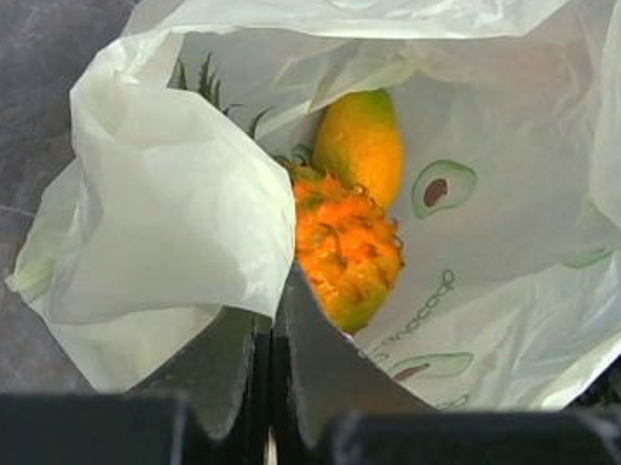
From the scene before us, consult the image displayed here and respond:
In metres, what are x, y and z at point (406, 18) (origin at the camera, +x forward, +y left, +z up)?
(0.197, -0.028, 0.063)

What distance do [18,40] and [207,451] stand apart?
428 millimetres

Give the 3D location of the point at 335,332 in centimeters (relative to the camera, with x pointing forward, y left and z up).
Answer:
(10.6, -0.4, -1.5)

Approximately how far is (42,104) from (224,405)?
0.38 meters

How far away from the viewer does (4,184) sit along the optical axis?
0.39 meters

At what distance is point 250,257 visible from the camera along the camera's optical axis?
0.414ft

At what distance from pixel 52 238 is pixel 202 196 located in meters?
0.27

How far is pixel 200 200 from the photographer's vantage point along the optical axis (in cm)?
13.1

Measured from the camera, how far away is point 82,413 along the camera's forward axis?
3.4 centimetres

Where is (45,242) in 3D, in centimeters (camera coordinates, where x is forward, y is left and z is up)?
(37.5, 14.8, -0.5)

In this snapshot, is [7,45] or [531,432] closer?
[531,432]

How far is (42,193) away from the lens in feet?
1.31

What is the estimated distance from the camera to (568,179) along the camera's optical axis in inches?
11.33

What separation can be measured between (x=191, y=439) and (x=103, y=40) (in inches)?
17.49

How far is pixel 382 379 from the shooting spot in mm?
89

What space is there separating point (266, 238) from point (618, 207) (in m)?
0.20

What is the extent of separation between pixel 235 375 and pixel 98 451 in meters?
0.06

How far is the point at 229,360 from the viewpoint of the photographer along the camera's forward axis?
92 mm

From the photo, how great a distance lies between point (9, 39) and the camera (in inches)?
16.08
